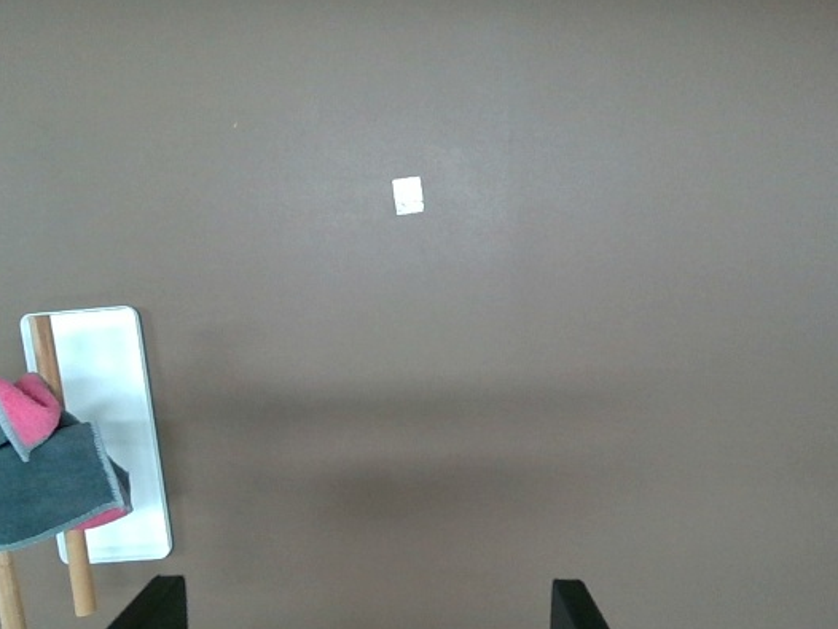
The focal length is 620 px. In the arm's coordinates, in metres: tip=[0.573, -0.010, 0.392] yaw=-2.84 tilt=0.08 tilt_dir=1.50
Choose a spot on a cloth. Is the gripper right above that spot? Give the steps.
Cloth: at (10, 478)
Going straight down, the gripper lands at: (413, 352)
Error right in the picture ~ -0.282 m
Error up in the picture ~ -0.061 m
Picture right, in the arm's axes = (cos(yaw), sin(yaw)) = (cos(-2.84), sin(-2.84)) = (-0.955, -0.297)
Picture up, in the arm's axes = (-sin(yaw), cos(yaw)) = (0.297, -0.955)
Move = error right * picture right + error up * picture up = -0.282 * (-0.955, -0.297) + (-0.061) * (0.297, -0.955) = (0.251, 0.142) m
Goal = tip + move = (0.573, -0.010) + (0.251, 0.142) = (0.824, 0.132) m
Distance to move = sqrt(0.251**2 + 0.142**2) = 0.288 m
Lined up (within 0.02 m)? 0.288 >= 0.02, so no
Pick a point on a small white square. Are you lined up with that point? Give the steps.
Small white square: at (408, 196)
Going straight down, the gripper lands at: (413, 352)
Error right in the picture ~ -0.001 m
Error up in the picture ~ 0.138 m
Picture right, in the arm's axes = (cos(yaw), sin(yaw)) = (cos(-2.84), sin(-2.84)) = (-0.955, -0.297)
Picture up, in the arm's axes = (-sin(yaw), cos(yaw)) = (0.297, -0.955)
Move = error right * picture right + error up * picture up = -0.001 * (-0.955, -0.297) + 0.138 * (0.297, -0.955) = (0.042, -0.131) m
Goal = tip + move = (0.573, -0.010) + (0.042, -0.131) = (0.615, -0.141) m
Distance to move = sqrt(0.042**2 + (-0.131)**2) = 0.138 m
Lined up (within 0.02 m)? 0.138 >= 0.02, so no
